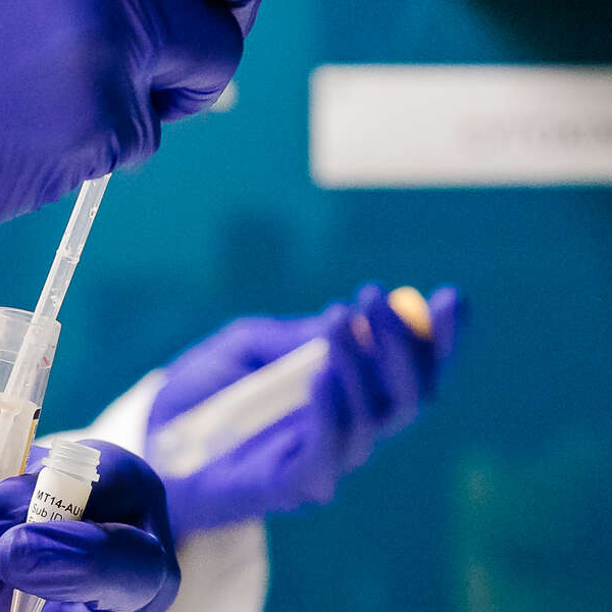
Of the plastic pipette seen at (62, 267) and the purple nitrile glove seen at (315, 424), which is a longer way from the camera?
the purple nitrile glove
